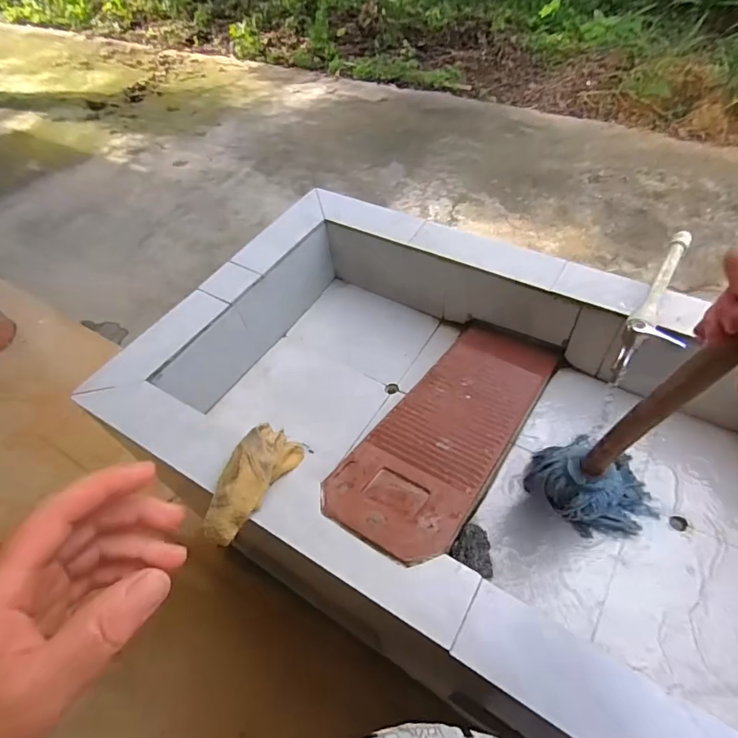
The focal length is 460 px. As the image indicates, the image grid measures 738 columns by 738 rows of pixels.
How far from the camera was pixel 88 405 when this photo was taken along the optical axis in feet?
2.38

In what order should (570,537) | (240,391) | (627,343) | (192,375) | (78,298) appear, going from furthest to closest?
(78,298) → (240,391) → (192,375) → (570,537) → (627,343)

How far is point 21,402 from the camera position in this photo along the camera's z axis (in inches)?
64.43

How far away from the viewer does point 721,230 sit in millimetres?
2057

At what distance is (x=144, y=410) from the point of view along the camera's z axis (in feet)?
2.38

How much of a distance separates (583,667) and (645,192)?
254.1 centimetres

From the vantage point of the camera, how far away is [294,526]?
23.59 inches

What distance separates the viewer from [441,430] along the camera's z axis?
0.73 meters

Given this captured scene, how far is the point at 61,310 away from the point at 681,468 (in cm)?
230.5

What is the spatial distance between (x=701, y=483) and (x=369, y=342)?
2.147ft

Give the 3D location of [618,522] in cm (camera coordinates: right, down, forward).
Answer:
(40.1, 24.6, 73.1)

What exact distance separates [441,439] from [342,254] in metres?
0.55

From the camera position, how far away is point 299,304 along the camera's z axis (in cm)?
104.3

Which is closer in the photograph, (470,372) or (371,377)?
(470,372)

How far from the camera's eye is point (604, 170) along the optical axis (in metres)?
2.47

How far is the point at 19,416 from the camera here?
64.11 inches

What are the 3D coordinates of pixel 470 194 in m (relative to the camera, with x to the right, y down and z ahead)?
(0.547, -0.936, 2.451)

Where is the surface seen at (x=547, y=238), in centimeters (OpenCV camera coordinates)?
(87.2, -63.7, 223.3)

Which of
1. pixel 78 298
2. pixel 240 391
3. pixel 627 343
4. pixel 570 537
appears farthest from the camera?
pixel 78 298

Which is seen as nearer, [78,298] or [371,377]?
[371,377]

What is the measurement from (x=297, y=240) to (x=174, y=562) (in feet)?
2.67

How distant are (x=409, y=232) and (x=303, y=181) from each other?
193.8 centimetres

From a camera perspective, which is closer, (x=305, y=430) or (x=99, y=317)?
(x=305, y=430)
